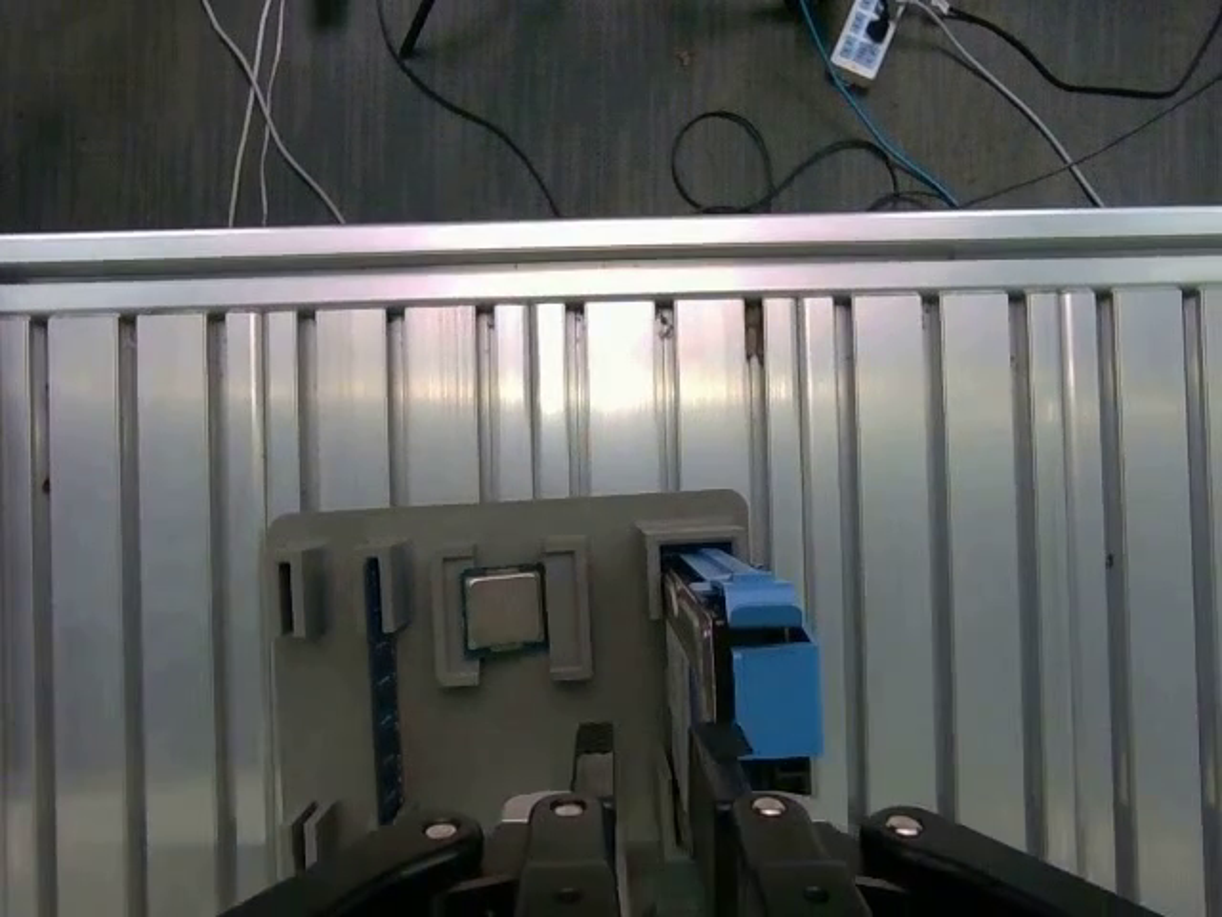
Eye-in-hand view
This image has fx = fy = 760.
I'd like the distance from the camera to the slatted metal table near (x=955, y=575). about 13.3 inches
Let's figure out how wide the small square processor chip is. about 1.3 inches
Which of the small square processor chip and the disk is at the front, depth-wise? the disk
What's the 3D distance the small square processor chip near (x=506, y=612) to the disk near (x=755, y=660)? about 6.3 inches
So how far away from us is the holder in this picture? about 12.8 inches
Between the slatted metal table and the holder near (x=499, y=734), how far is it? about 8.4 inches
